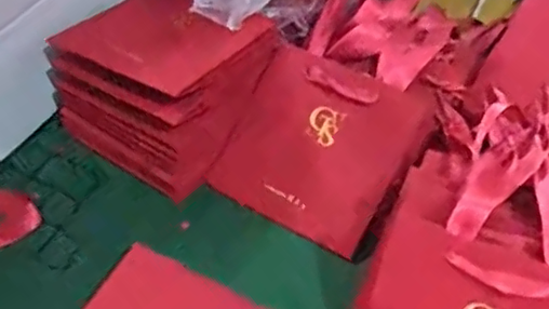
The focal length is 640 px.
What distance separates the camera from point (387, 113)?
0.51 m

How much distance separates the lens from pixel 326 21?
0.56 metres

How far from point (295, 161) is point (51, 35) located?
0.768 feet

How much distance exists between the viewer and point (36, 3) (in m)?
0.52

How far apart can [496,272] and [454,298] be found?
1.22 inches

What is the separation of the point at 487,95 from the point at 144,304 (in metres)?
0.31

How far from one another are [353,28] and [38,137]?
0.29m

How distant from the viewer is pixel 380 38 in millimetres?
529

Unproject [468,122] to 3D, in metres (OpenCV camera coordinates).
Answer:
(0.153, -0.025, 0.504)

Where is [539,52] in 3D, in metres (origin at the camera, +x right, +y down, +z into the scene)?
(0.218, -0.084, 0.522)

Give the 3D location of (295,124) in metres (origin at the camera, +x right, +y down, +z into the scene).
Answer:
(0.018, -0.025, 0.528)

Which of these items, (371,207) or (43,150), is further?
(43,150)

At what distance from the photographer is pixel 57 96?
1.882ft

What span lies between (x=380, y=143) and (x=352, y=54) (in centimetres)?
7.8

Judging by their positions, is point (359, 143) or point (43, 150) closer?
point (359, 143)

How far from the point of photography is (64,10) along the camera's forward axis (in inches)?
21.39

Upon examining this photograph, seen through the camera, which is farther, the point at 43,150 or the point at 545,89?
the point at 43,150

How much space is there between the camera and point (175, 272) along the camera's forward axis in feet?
1.53

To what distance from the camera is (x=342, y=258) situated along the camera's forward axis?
1.648 ft

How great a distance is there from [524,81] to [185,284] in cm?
31.1

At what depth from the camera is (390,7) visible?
55.8cm
